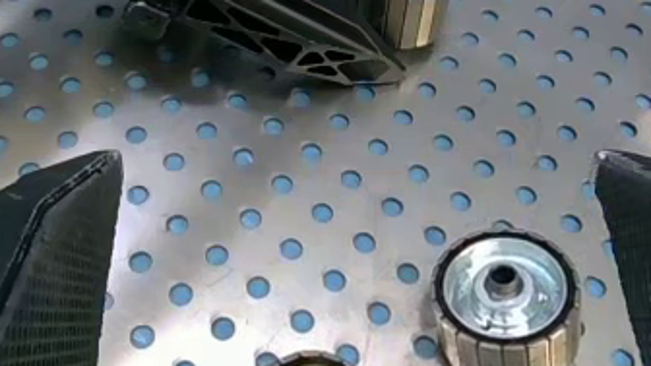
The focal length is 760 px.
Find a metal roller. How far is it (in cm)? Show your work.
Pixel: (506, 287)
Opposite edges: (438, 317), (577, 309)
Size in pixels = √((577 - 438)² + (317 - 309)²) = 139 px
Real size ≈ 3.2 cm
Distance = focal length · real size / size in pixels = 760 · 3.2 / 139 = 17.5 cm
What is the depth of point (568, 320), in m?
0.175
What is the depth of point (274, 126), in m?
0.243
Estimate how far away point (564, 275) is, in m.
0.184
